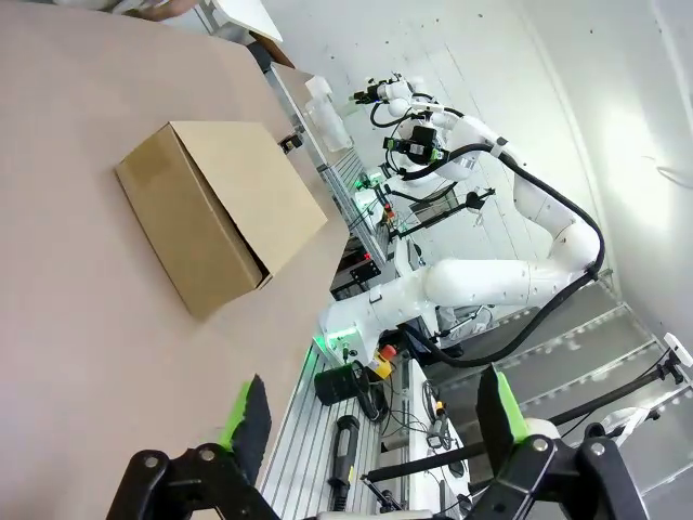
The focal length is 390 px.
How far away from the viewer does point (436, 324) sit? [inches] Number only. 89.0
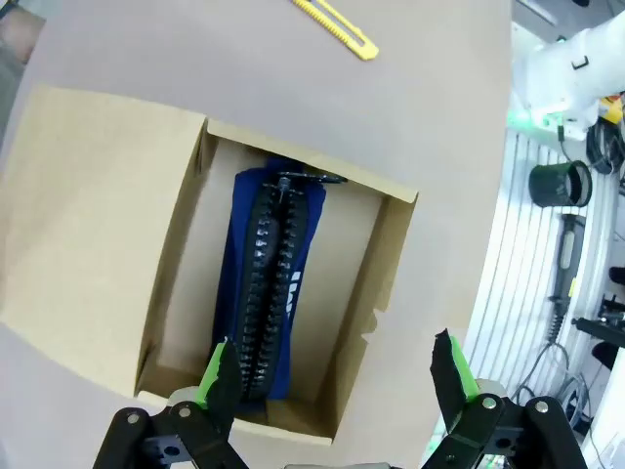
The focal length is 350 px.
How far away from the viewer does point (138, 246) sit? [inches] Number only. 9.4
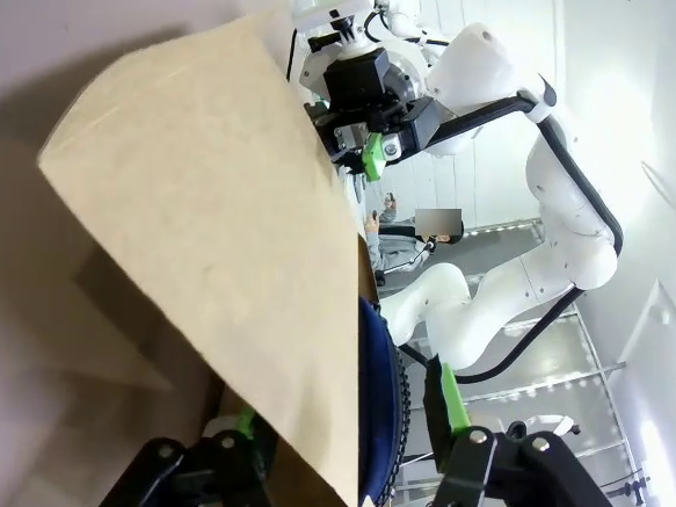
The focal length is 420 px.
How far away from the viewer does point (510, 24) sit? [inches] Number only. 102.3
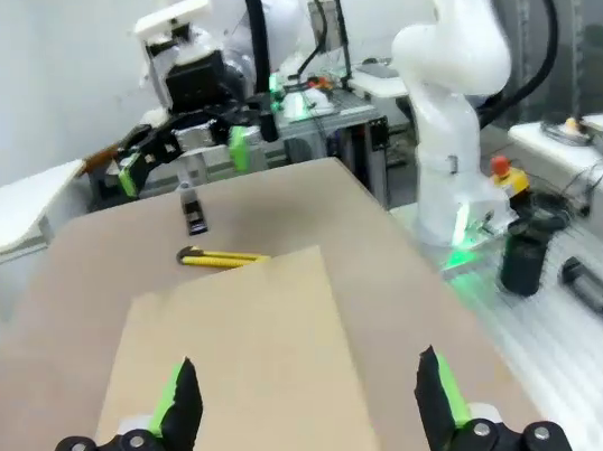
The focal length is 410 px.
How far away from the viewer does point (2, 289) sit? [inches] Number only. 59.5
